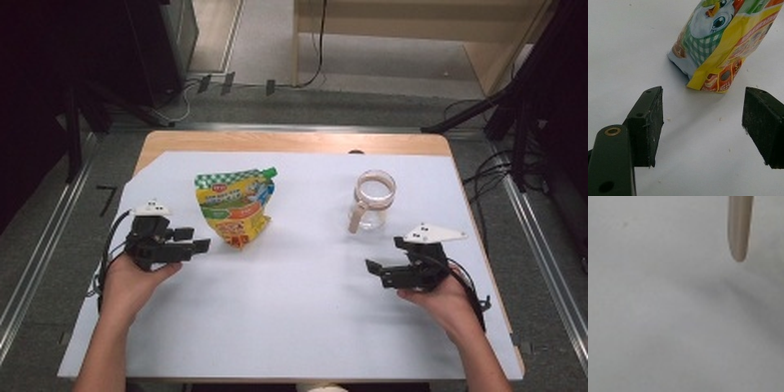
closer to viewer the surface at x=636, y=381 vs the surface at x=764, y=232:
The surface at x=636, y=381
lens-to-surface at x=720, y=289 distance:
19 cm
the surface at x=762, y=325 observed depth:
17 cm
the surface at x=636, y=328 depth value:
18 cm
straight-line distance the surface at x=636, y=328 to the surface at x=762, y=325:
5 cm
